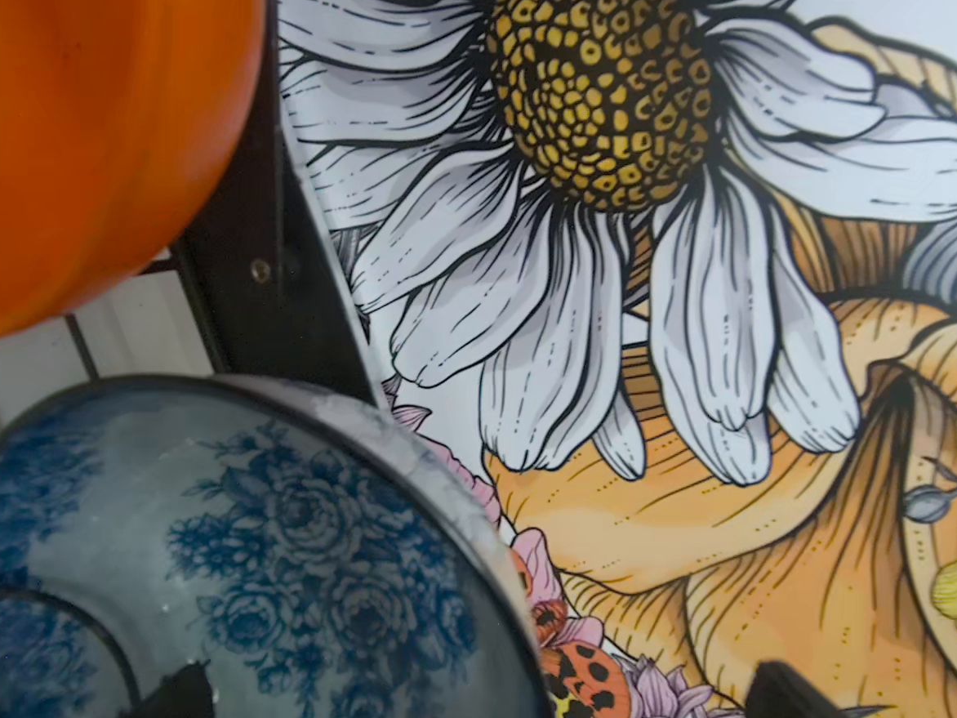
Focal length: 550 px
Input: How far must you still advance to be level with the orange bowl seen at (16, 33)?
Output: Approximately 5.6 cm
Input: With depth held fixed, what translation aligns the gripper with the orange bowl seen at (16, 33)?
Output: Left 8.3 cm, then up 9.6 cm
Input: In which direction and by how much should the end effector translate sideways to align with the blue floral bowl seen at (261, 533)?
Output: Left 5.5 cm
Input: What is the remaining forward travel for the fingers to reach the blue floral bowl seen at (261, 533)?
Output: Approximately 4.8 cm
